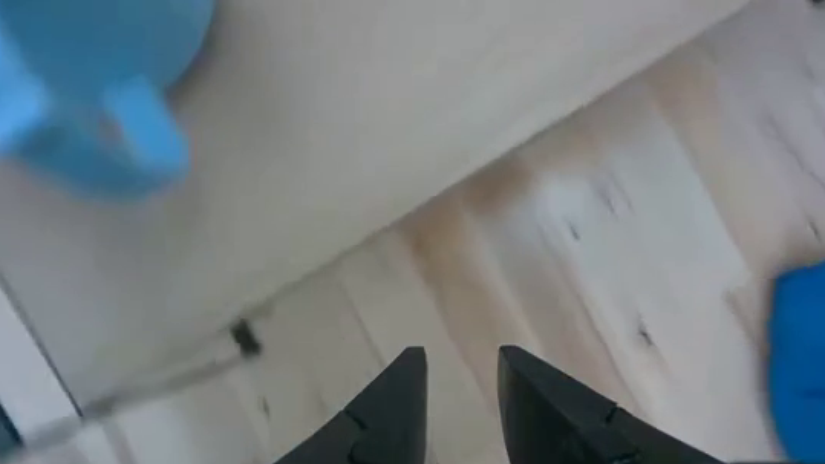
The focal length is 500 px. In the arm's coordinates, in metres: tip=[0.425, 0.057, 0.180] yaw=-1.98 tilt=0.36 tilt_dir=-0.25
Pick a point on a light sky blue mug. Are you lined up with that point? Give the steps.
Light sky blue mug: at (52, 69)
Going straight down, the gripper lands at: (451, 307)
Offset right in the image ≈ -0.086 m
Offset up in the image ≈ 0.062 m
Image right, in the arm's axes = (cos(yaw), sin(yaw)) = (cos(-1.98), sin(-1.98)) = (-0.398, -0.917)
Image up, in the arm's axes = (-sin(yaw), cos(yaw)) = (0.917, -0.398)
Move = offset right × image right + offset up × image up = -0.086 × (-0.398, -0.917) + 0.062 × (0.917, -0.398) = (0.091, 0.054) m
Goal = tip + move = (0.425, 0.057) + (0.091, 0.054) = (0.516, 0.111) m
Length of the move = √(0.091² + 0.054²) = 0.106 m
Lined up (within 0.02 m)? 0.106 ≥ 0.02, so no
